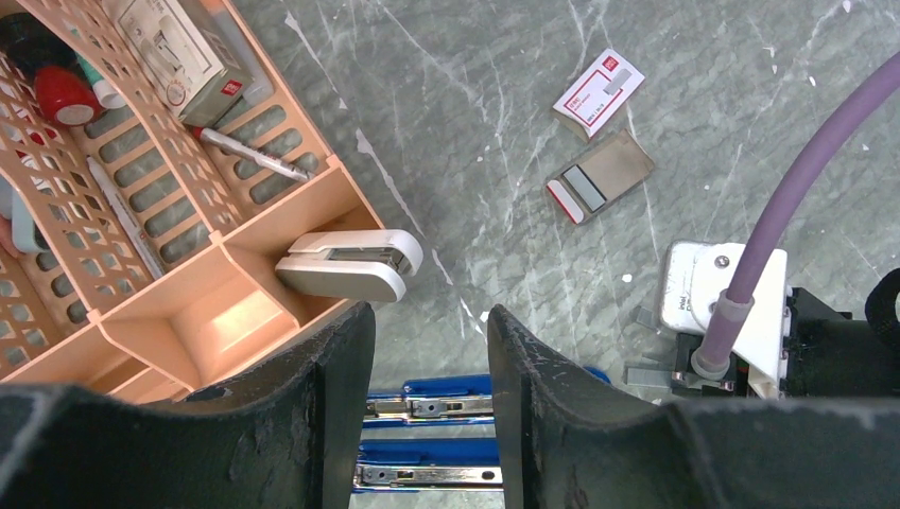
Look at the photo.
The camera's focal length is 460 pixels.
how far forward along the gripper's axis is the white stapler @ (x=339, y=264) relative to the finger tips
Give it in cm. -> 9.2 cm
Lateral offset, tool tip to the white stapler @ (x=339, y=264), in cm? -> left 6.2 cm
